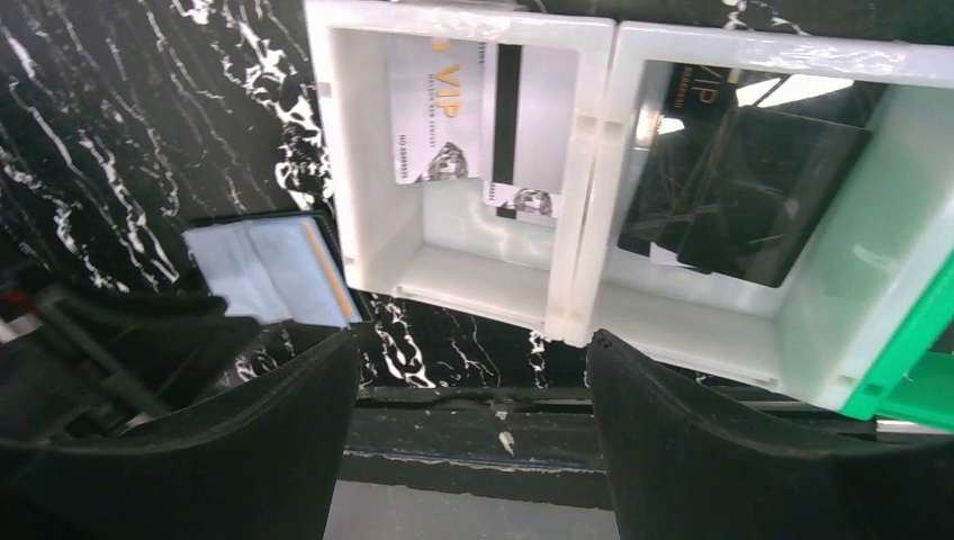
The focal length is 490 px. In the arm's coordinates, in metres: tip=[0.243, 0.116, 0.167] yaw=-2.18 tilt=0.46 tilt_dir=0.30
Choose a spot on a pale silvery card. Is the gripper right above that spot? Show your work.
Pale silvery card: at (435, 66)
Spot straight below the gripper: (571, 165)
Gap right in the image: about -0.070 m
Gap up in the image: about 0.049 m
Image right, in the arm's axes = (cos(yaw), sin(yaw)) = (cos(-2.18), sin(-2.18)) = (-0.572, -0.820)
Image up, in the arm's axes = (-sin(yaw), cos(yaw)) = (0.820, -0.572)
Move = gap right * image right + gap up * image up = -0.070 * (-0.572, -0.820) + 0.049 * (0.820, -0.572) = (0.080, 0.029) m
Target = tip + move = (0.243, 0.116) + (0.080, 0.029) = (0.323, 0.145) m
Distance to move = sqrt(0.080^2 + 0.029^2) = 0.085 m
Lined up (within 0.02 m)? 0.085 >= 0.02, so no
